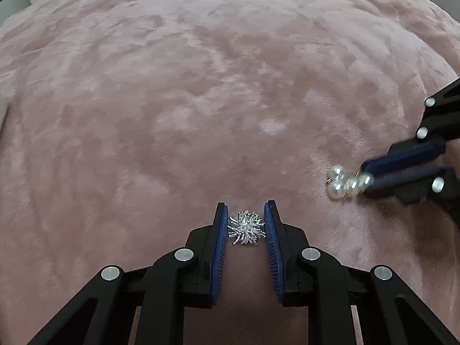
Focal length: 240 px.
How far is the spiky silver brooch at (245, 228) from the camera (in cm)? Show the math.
Actual size ≈ 1.9 cm
Opposite edges: (244, 210), (247, 244)
Size in the image = √((247 − 244)² + (244 − 210)²) = 34 px
Depth = focal length × actual size / size in the image = 240 × 1.9 / 34 = 13.4 cm
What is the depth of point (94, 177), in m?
0.13
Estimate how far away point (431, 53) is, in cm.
23.2
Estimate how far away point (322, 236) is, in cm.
12.7
